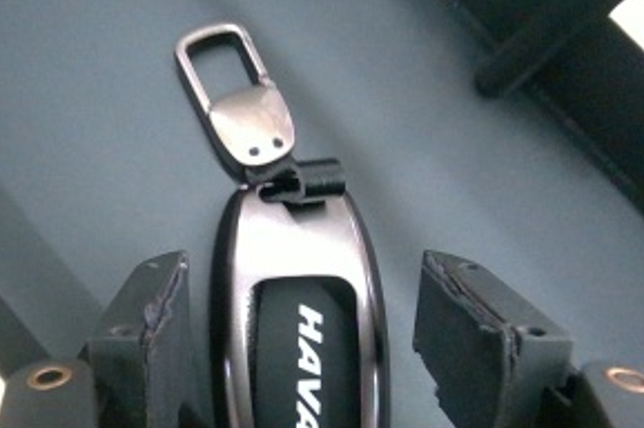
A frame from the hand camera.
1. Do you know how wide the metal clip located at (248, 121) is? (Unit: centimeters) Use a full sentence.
Edge to edge, the metal clip located at (248, 121) spans 2.1 centimetres.
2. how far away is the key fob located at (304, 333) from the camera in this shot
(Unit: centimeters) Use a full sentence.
Judging by eye, the key fob located at (304, 333) is 10.9 centimetres from the camera.
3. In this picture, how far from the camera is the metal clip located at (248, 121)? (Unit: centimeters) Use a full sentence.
The distance from the camera to the metal clip located at (248, 121) is 12.9 centimetres.
